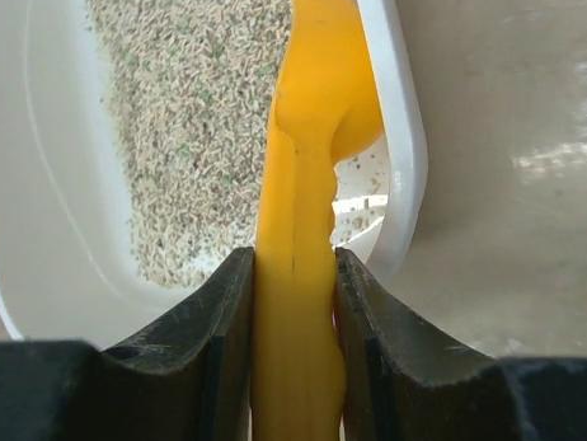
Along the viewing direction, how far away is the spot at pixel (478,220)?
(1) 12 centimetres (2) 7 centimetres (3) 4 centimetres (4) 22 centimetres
4

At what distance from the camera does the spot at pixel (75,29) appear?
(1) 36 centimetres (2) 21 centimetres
1

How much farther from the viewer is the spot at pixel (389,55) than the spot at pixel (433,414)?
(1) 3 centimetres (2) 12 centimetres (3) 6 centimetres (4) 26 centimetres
2

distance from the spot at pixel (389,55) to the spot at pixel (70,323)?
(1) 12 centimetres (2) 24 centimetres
2

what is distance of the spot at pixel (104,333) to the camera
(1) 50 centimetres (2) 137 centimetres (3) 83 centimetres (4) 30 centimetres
4

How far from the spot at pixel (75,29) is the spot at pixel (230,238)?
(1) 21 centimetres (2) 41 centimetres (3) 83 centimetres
1

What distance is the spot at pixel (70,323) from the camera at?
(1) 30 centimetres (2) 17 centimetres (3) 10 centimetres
1

